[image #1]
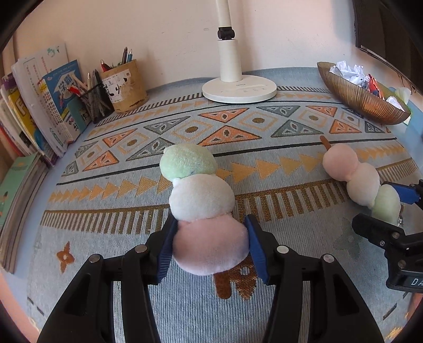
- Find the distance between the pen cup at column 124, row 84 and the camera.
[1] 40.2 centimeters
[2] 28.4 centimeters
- 2
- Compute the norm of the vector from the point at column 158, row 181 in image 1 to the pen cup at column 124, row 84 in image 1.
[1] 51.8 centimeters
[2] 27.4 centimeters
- 2
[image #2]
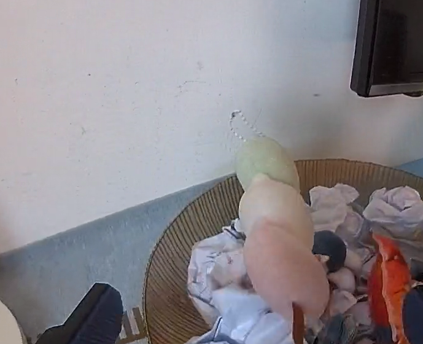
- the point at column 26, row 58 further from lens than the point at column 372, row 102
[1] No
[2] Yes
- 1
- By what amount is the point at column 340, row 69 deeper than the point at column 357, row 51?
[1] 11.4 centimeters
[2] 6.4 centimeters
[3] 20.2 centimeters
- 1
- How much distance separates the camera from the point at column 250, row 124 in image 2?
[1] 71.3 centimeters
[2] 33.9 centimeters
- 2
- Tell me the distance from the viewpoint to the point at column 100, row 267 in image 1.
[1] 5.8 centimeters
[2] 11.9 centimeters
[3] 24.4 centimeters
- 1
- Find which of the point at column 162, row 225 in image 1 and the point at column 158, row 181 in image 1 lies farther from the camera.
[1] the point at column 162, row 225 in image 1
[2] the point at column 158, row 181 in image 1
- 2
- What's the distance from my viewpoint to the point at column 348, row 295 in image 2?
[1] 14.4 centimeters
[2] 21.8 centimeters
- 2
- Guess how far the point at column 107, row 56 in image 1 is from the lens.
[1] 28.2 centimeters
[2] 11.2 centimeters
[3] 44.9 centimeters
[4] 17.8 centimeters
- 1
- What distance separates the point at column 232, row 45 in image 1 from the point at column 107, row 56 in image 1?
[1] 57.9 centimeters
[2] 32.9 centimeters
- 2
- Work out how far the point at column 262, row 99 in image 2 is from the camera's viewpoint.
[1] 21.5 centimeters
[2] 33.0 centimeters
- 2
